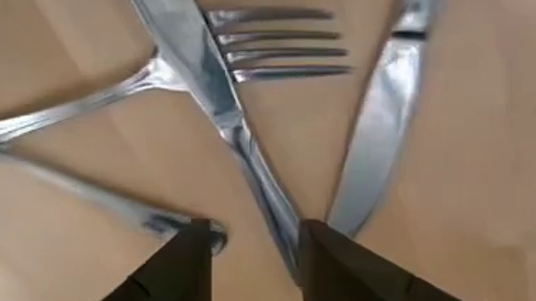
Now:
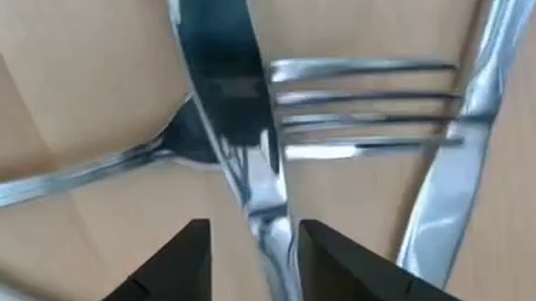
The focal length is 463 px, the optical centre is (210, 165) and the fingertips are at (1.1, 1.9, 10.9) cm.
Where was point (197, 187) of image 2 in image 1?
[184, 105]
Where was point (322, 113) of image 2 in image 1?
[248, 50]
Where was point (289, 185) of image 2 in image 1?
[243, 102]
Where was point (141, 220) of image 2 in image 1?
[155, 128]
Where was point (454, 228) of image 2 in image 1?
[399, 123]
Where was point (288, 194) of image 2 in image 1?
[244, 108]
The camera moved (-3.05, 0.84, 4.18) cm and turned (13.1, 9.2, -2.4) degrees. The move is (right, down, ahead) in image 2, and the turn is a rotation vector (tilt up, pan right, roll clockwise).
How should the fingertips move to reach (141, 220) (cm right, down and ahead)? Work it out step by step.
In image 1: (155, 128)
Lens distortion: small
With the camera's turn undone = (155, 128) rotated by (-13.1, -9.2, 2.4) degrees = (76, 231)
Parallax in x = 76 - 141 = -65 px
Pixels from centre = 76 - 210 = -134 px
Depth = (focal length · move right - pixels from centre · move ahead) / parallax = (463 · (-3.05) - (-134) · 4.18) / (-65) = (-1412.15 - (-560.12)) / (-65) = -852.03 / (-65) = 13.1 cm
Right of the camera = (x - centre x) · depth / focal length = (141 - 210) · 13.1 / 463 = -2.0 cm
Down from the camera = (y - centre y) · depth / focal length = (220 - 165) · 13.1 / 463 = 1.6 cm
From the fingertips = (right, down, depth) - fingertips = (-2.0, 1.6, 13.1) - (1.1, 1.9, 10.9) = (-3.1, -0.3, 2.2) cm
Between the fingers? no
